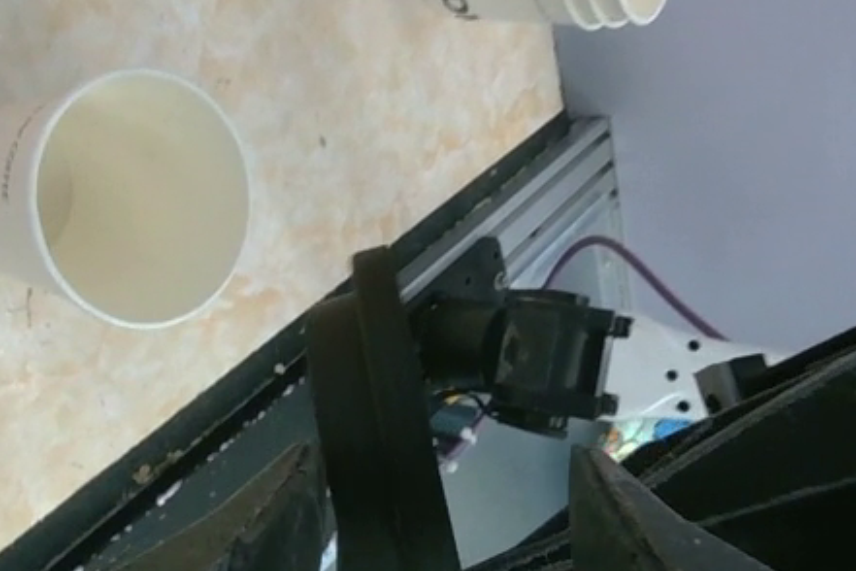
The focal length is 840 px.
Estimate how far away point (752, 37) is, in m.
0.68
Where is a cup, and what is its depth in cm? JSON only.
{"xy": [78, 185], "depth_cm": 37.6}
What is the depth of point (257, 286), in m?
0.47
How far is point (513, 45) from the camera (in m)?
0.65
